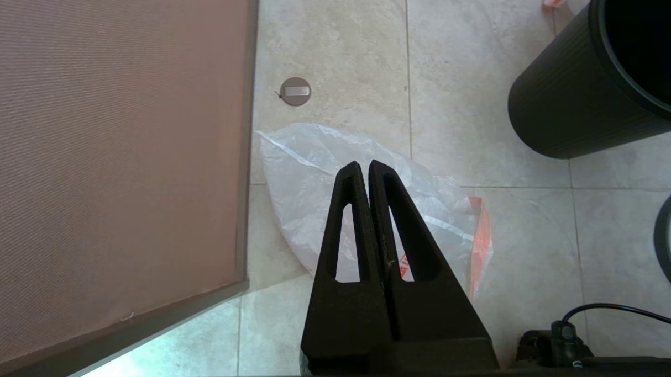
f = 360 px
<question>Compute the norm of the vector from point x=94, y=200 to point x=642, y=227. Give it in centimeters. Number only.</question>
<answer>85.6</answer>
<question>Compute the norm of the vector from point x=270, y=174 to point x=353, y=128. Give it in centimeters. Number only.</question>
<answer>25.6</answer>
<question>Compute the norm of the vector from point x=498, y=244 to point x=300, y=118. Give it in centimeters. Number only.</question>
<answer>43.8</answer>
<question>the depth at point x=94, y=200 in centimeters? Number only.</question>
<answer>26.6</answer>
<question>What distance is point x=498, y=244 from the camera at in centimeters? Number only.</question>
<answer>66.2</answer>
